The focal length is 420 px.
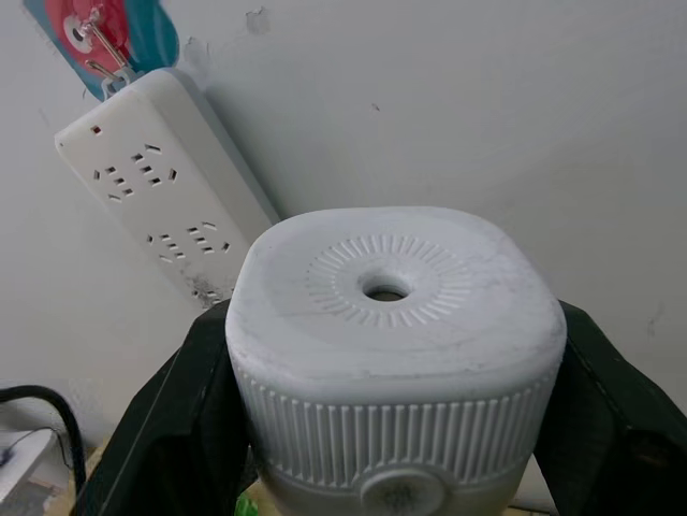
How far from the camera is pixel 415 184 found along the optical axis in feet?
0.63

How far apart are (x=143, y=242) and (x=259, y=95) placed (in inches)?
4.42

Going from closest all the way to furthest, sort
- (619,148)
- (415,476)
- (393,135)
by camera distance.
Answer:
(415,476)
(619,148)
(393,135)

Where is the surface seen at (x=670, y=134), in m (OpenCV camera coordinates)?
(0.114, -0.043, 0.144)

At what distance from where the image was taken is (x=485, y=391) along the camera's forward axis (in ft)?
0.18

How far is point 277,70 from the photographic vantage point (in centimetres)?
18.5

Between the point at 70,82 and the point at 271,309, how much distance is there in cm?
23.9

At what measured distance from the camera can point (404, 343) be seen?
0.06 m

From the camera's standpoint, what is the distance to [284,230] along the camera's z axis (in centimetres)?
8.8

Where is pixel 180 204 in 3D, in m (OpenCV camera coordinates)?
(-0.082, -0.026, 0.210)

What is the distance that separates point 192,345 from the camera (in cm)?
7.0

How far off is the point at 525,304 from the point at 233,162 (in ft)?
0.49

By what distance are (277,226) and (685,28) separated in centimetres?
14.0

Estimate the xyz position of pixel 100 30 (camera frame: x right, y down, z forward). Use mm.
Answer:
(-116, -107, 195)

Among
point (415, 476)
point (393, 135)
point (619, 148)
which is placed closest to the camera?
point (415, 476)

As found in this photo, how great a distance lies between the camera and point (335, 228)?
0.292 ft

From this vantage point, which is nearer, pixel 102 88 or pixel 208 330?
pixel 208 330

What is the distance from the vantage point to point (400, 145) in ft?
0.61

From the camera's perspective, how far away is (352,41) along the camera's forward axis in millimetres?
166

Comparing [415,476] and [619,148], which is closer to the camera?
[415,476]

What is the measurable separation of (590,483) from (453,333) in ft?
0.10

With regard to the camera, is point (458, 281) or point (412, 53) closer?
point (458, 281)

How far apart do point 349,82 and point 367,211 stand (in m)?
0.10
